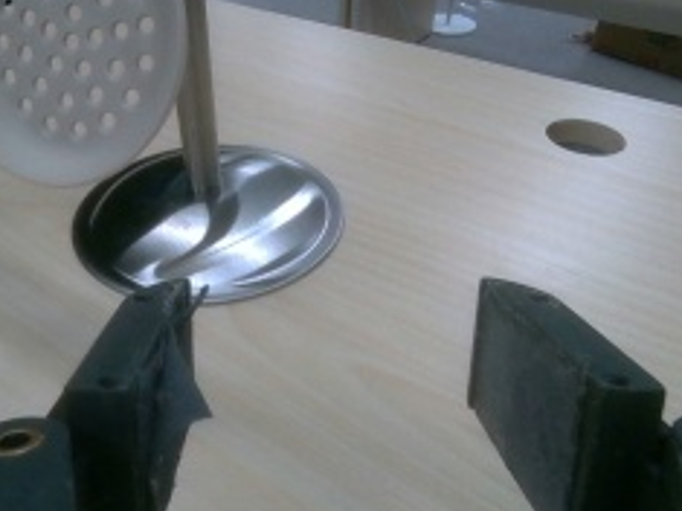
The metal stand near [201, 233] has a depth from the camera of 33 cm.
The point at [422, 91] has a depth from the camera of 48 cm.
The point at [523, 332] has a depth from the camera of 9 cm.
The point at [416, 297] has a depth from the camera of 30 cm.
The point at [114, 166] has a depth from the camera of 23 cm.
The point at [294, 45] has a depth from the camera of 54 cm.
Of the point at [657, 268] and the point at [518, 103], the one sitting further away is the point at [518, 103].
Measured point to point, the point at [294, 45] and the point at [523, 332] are 50 cm apart.
